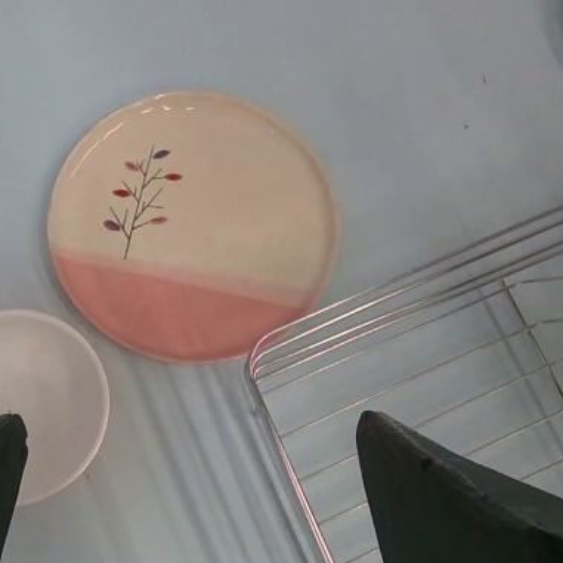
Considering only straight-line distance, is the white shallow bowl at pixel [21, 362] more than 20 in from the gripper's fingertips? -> No.
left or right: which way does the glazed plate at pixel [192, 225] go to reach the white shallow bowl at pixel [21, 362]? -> left
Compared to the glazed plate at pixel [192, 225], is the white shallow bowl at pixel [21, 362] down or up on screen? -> down
